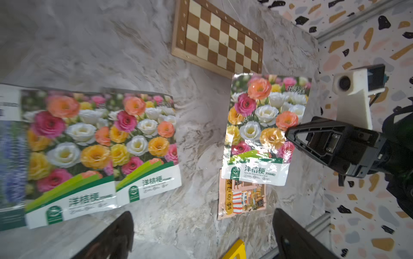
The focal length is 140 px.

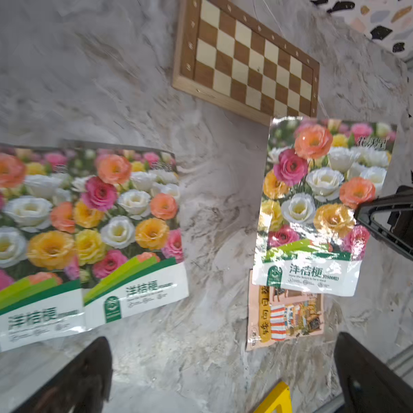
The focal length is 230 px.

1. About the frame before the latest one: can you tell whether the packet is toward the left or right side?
right
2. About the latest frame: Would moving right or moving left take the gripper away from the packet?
left
